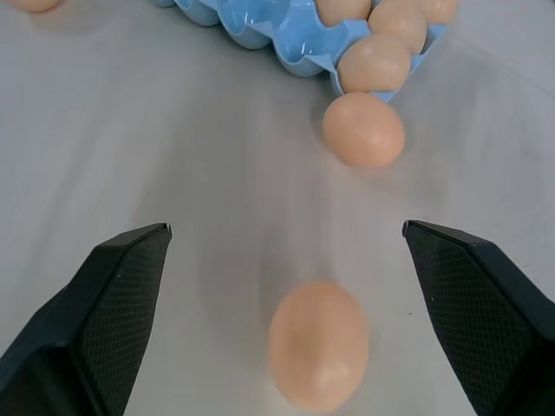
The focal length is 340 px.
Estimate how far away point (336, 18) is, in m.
0.247
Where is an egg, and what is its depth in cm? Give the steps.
Pixel: (318, 355)
Edge pixels: (268, 347), (368, 347)
Span in pixels = 368 - 268 = 100 px
True span ≈ 3.9 cm
Depth = focal length · true span / span in pixels = 340 · 3.9 / 100 = 13.3 cm
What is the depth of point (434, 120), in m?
0.249
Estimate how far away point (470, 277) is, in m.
0.070
